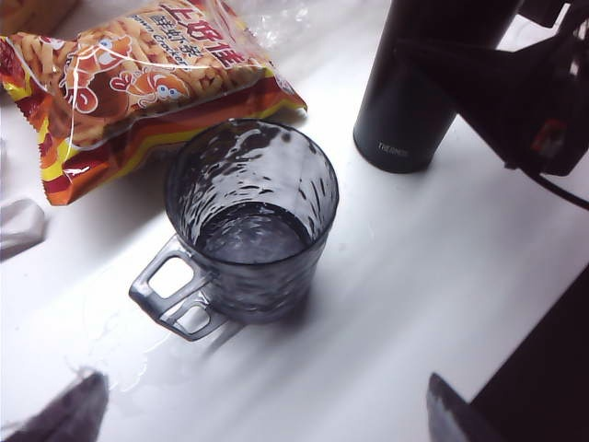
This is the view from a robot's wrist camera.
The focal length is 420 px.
(1) Compute the lateral displacement of the snack bag @ (144, 80) from the center of the fingertips.
A) right by 8.5 centimetres
B) left by 8.5 centimetres
Solution: B
(2) Compute the lateral displacement of the cup @ (252, 197) from the center of the fingertips.
A) left by 2.2 centimetres
B) right by 2.2 centimetres
Solution: A
(3) The cup @ (252, 197): still ahead of the fingertips after they advance 8.2 centimetres in the direction they face?
A) No
B) Yes
Solution: B
(4) What's the depth to the snack bag @ (144, 80)?
A) 24.6 centimetres
B) 35.0 centimetres
Solution: A
